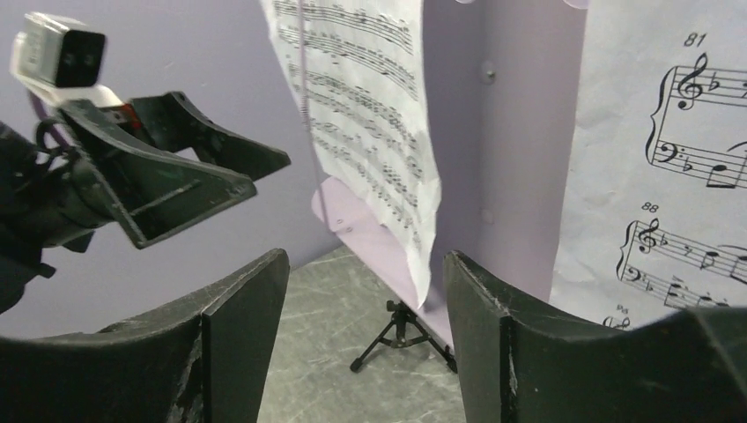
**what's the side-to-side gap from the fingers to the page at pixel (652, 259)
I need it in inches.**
right: 3.2 inches

